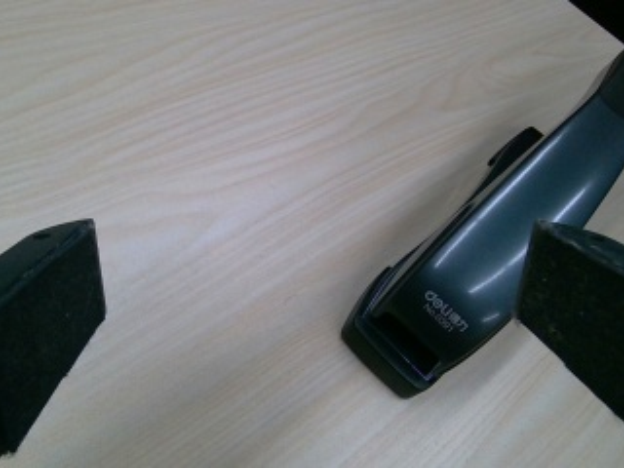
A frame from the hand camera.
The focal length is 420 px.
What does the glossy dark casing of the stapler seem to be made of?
The casing seems to be made of smooth, shiny plastic.
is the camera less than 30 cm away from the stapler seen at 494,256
yes
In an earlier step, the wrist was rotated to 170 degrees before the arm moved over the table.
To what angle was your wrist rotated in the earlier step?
170 degrees
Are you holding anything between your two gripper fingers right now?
No, nothing is gripped.
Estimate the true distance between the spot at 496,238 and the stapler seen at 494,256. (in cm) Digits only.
0.8
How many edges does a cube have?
Twelve edges
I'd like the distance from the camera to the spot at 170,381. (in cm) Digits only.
17.6
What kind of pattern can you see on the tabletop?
The tabletop has a pale, streaky wood-grain pattern.
